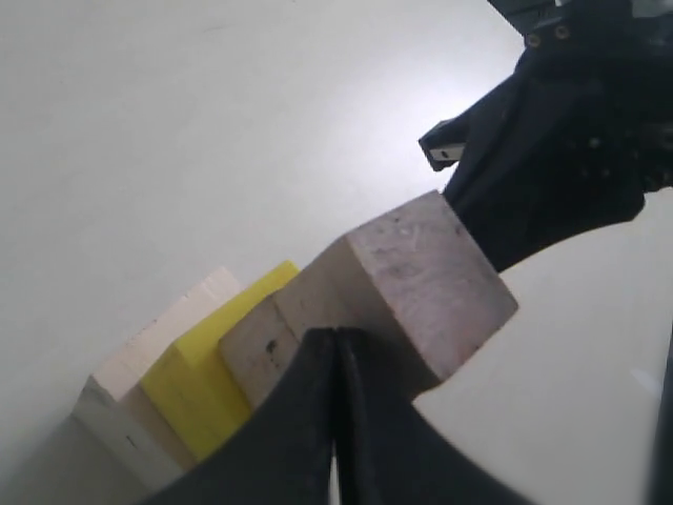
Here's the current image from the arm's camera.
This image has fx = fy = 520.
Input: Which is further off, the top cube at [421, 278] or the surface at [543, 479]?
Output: the surface at [543, 479]
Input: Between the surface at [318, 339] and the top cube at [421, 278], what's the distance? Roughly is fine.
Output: 31 mm
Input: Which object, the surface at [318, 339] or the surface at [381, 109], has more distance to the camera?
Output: the surface at [381, 109]
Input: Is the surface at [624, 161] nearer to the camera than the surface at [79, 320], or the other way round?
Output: the surface at [624, 161]
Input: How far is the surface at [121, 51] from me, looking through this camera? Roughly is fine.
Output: 404 mm
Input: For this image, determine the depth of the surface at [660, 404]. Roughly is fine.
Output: 518 mm
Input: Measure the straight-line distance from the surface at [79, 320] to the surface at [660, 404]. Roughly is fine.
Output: 533 mm
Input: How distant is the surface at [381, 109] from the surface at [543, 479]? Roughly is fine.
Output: 357 mm
